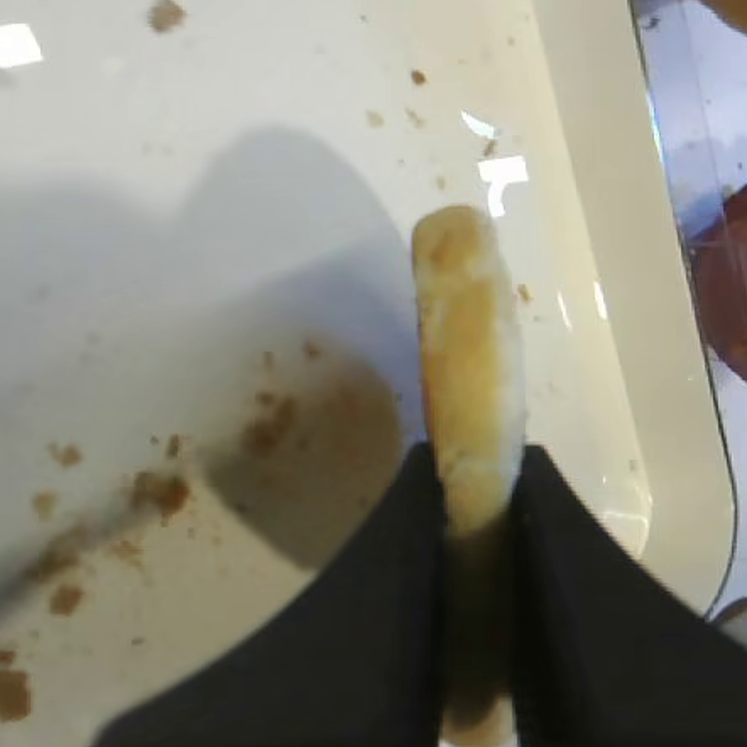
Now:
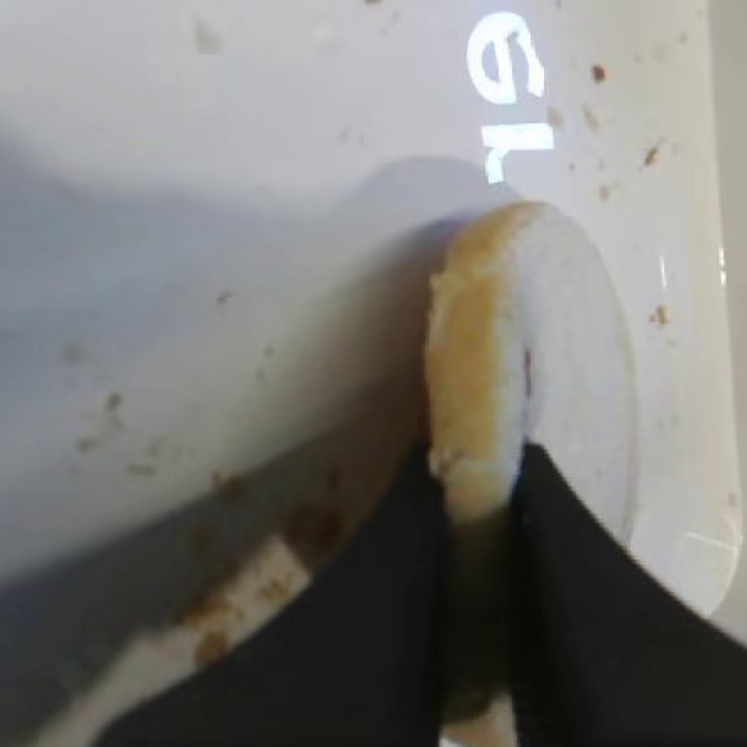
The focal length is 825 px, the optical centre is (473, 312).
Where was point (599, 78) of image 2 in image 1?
[419, 82]
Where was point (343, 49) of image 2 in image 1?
[140, 74]
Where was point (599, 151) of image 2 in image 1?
[429, 147]
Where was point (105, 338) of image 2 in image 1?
out of view
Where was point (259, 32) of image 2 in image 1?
[52, 66]
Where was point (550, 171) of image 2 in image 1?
[376, 167]
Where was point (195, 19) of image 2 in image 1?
out of view
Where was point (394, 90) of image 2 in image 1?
[197, 105]
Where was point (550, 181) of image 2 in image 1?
[377, 176]
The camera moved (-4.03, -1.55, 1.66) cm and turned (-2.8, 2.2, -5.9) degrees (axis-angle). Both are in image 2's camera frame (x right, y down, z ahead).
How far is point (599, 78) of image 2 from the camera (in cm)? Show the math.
Same point in image 1: (419, 82)
Lens distortion: small
Without the rotation = (419, 82) rotated by (2.8, -2.2, 5.9) degrees = (413, 31)
Disparity in x = 413 - 599 = -186 px
Pixels from centre = 413 - 473 = -60 px
Depth = (focal length × move right - pixels from centre × move ahead) / disparity = (825 × (-4.03) - (-60) × 1.66) / (-186) = (-3324.75 - (-99.6)) / (-186) = -3225.15 / (-186) = 17.3 cm
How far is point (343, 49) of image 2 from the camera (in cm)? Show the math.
Same point in image 1: (140, 74)
Lens distortion: small
Without the rotation = (140, 74) rotated by (2.8, -2.2, 5.9) degrees = (126, -10)
Disparity in x = 126 - 343 = -217 px
Pixels from centre = 126 - 473 = -347 px
Depth = (focal length × move right - pixels from centre × move ahead) / disparity = (825 × (-4.03) - (-347) × 1.66) / (-217) = (-3324.75 - (-576.02)) / (-217) = -2748.73 / (-217) = 12.7 cm
